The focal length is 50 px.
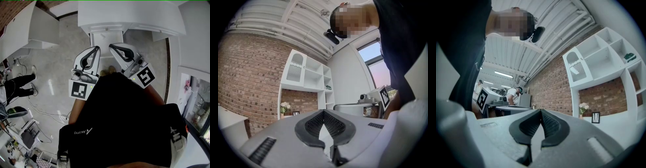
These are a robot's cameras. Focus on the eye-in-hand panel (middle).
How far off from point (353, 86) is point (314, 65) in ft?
3.743

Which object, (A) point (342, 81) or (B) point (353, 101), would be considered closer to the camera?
(B) point (353, 101)

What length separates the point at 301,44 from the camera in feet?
3.996

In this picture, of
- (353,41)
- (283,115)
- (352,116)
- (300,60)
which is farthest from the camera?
(353,41)

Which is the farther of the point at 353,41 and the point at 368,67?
the point at 353,41

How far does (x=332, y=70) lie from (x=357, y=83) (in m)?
0.954

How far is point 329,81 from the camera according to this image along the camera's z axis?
1306mm

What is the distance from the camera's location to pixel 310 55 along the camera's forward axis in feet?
5.039

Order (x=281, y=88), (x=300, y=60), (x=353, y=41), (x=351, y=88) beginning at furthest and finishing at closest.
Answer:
(x=353, y=41), (x=351, y=88), (x=300, y=60), (x=281, y=88)

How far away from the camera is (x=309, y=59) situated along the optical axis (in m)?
1.046

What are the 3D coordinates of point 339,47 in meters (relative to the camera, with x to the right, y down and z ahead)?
(0.587, -1.345, 1.586)

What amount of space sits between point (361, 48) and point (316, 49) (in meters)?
1.646

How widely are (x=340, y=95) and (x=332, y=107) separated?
434mm

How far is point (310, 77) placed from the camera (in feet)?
3.653

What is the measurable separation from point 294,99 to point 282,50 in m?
1.251

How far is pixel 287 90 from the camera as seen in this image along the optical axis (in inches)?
31.14

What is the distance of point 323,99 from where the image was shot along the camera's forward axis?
95.9 centimetres

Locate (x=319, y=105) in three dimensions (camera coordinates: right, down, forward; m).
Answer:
(-0.093, 0.478, 1.010)

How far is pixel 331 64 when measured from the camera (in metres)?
1.834

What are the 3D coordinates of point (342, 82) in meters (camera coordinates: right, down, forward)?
(0.525, -0.030, 1.407)

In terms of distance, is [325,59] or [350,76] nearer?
[350,76]

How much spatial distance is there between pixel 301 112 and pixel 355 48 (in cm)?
223.8

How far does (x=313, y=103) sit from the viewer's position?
108.5cm
